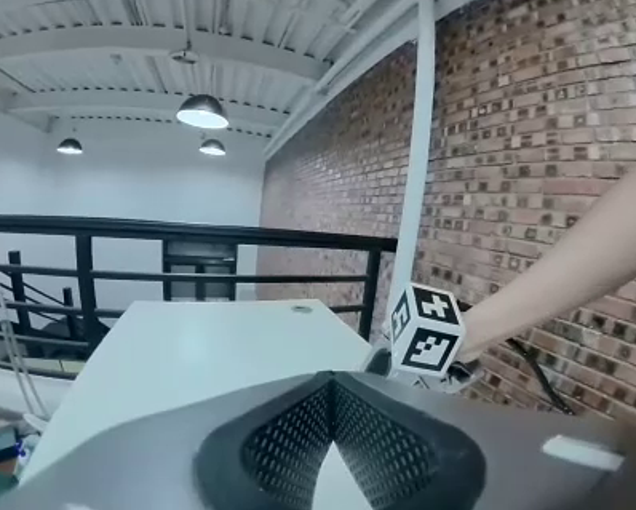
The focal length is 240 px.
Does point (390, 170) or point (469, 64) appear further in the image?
point (390, 170)

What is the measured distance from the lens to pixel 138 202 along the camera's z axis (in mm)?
4882

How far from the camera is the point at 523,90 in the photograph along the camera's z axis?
0.681m

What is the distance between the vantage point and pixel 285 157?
421.1cm

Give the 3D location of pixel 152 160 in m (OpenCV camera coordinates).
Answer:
(-3.847, -2.176, 4.841)

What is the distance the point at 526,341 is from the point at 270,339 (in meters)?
0.910

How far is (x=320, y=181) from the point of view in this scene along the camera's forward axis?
2.611 m

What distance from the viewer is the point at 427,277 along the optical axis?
119.7 cm

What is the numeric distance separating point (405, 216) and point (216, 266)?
6.323 m

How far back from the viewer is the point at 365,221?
178.2 cm

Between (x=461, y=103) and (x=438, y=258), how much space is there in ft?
2.644

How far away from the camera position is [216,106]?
197.3 centimetres

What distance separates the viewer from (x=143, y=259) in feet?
16.990

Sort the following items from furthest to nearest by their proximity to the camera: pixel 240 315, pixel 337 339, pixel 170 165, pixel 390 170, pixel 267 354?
pixel 170 165 → pixel 390 170 → pixel 240 315 → pixel 337 339 → pixel 267 354

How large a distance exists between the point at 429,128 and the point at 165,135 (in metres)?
5.999

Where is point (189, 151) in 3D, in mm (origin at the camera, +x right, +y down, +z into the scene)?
(-3055, -2447, 5134)

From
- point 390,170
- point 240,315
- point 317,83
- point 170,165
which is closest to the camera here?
point 240,315

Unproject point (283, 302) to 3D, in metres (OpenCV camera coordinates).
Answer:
(-0.114, 0.159, 0.789)

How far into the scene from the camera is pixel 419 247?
4.142ft

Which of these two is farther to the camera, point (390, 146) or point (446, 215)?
point (390, 146)

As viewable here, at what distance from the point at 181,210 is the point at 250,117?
8.968 ft

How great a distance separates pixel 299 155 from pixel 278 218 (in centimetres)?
131.4

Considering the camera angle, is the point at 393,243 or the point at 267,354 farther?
the point at 393,243
